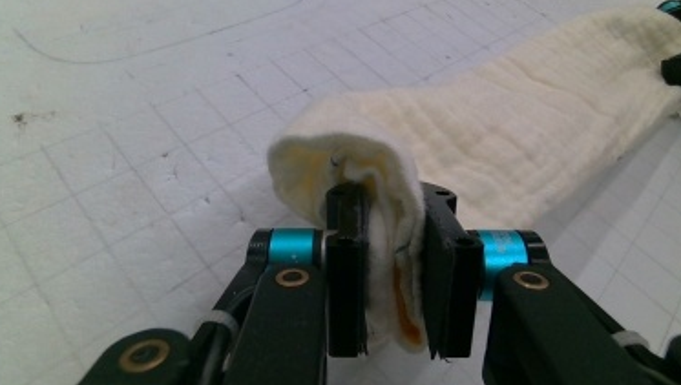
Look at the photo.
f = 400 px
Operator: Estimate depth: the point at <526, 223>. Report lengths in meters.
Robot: 0.14
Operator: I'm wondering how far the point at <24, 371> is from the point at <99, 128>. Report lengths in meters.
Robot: 0.08
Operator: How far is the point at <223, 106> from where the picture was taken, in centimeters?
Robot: 17
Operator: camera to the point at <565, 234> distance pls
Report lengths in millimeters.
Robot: 159
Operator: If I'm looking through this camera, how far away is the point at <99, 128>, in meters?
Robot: 0.15
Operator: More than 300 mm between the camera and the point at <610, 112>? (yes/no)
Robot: no
